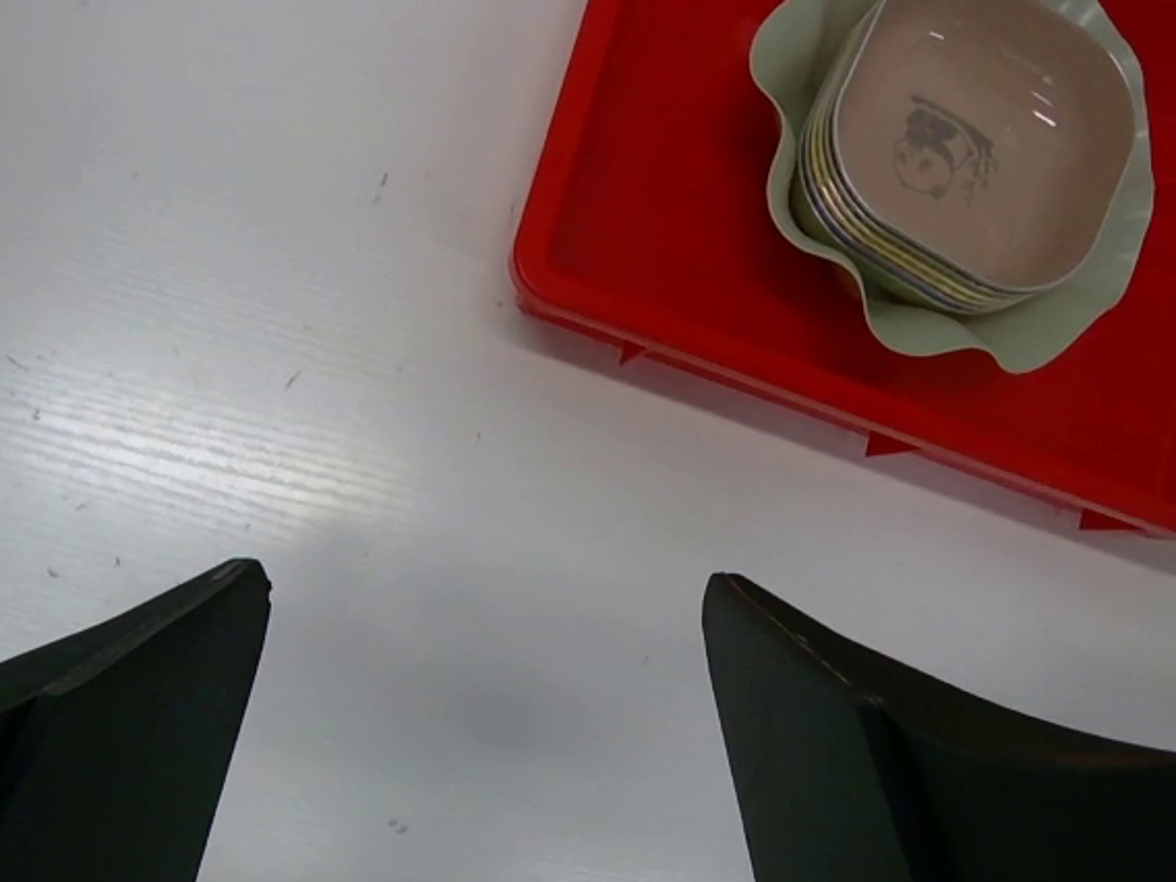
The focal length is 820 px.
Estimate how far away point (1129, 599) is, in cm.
47.3
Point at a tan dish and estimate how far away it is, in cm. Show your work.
Location: (984, 116)
Edge pixels: (856, 63), (1115, 193)
Size in pixels = √((1115 - 856)² + (193 - 63)²) = 290 px
Real size ≈ 14.1 cm
Distance from the camera = focal length × real size / size in pixels = 820 × 14.1 / 290 = 39.9 cm
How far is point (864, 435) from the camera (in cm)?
43.9
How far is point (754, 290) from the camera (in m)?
0.43
